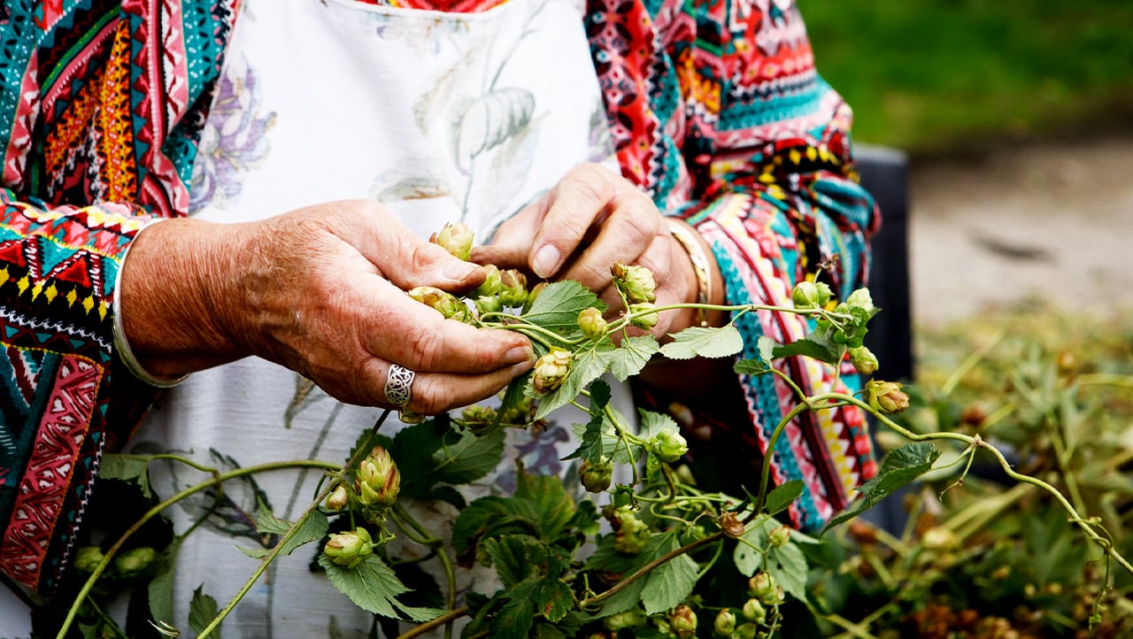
Question: Length of the green leaf at (374, 588) (longest side)?
(A) 1 inch
(B) 2 inches
Answer: (B) 2 inches

Question: I want to know how far the green leaf at (374, 588) is from the camera.
(A) 23 inches
(B) 43 inches
Answer: (A) 23 inches

